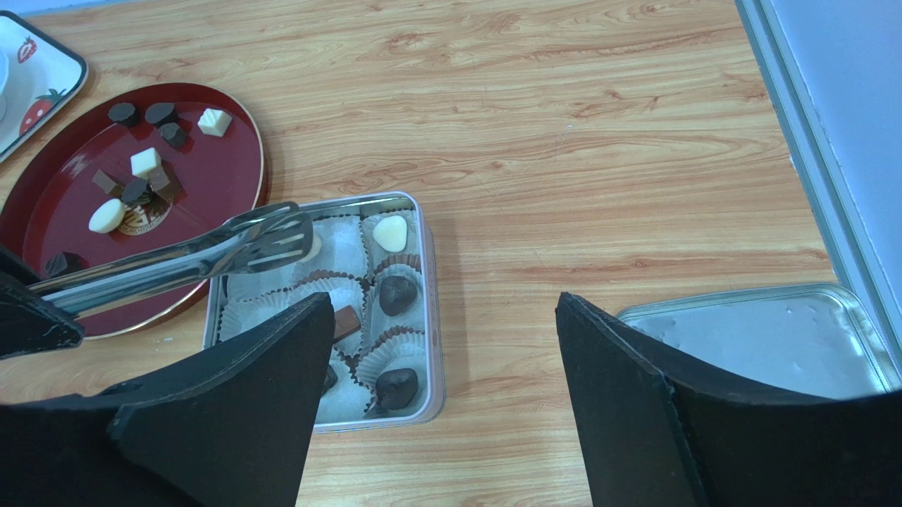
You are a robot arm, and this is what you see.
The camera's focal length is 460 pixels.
- Ignoring left-right and up-down, how far ahead of the fingers along the gripper's pointing direction is the white heart, in cm? Just the number.
= 18.7
- The grey tin lid — how far ahead of the fingertips along the approach axis, in cm? Just the number.
= 8.7
- how much further does the gripper need to advance to be level with the red plate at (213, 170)
[cm] Just the number.
= 30.0
- Do I correct left or right to get aligned with the grey tin lid?
= right
- Relative to where the hand is now, is the white heart left or right?
= left
- how far sideways is the red plate from the tool tip
[cm] Just the number. Positive means left.
= 25.3
